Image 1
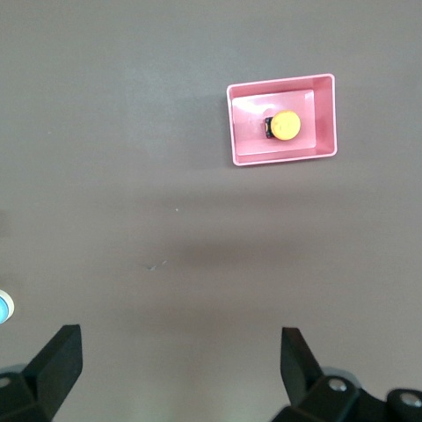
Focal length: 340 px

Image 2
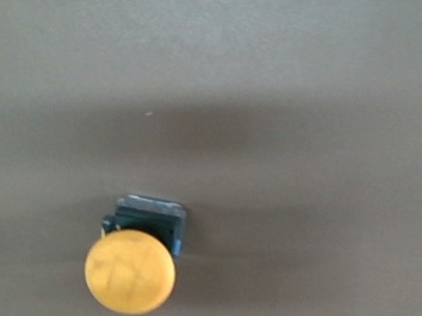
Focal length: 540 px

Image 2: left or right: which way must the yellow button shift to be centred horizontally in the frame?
right
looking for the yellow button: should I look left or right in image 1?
right
